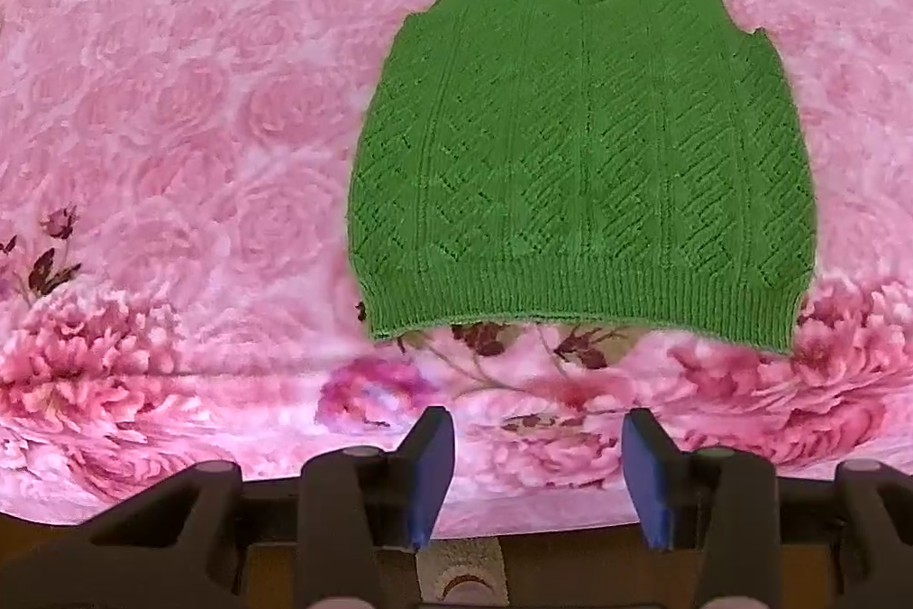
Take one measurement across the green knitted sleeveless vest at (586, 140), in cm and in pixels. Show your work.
Physical size ≈ 40.8 cm
Edges: (360, 132), (807, 149)
Apparent size = √((807 − 360)² + (149 − 132)²) = 447 px
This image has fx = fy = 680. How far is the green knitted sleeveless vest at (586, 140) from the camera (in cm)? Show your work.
Distance from the camera = focal length × physical size / apparent size = 680 × 40.8 / 447 = 62.1 cm
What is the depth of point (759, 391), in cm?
49.6
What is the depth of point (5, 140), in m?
0.63
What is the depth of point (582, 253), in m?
0.51
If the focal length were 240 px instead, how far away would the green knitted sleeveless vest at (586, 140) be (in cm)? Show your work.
Distance from the camera = focal length × physical size / apparent size = 240 × 40.8 / 447 = 21.9 cm
